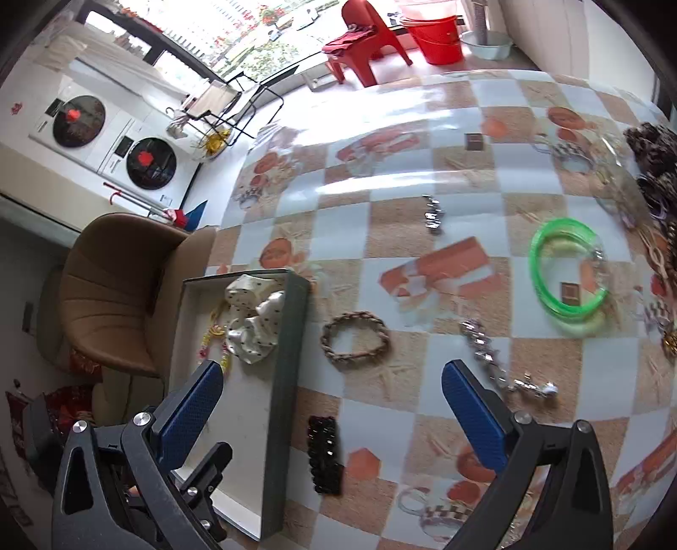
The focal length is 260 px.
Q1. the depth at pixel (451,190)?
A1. roughly 21.4 centimeters

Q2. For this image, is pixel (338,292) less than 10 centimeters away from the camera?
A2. no

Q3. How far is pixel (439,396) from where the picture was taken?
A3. roughly 17.4 centimeters

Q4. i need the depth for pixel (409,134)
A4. roughly 25.1 centimeters

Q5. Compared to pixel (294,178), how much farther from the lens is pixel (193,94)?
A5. roughly 115.1 centimeters

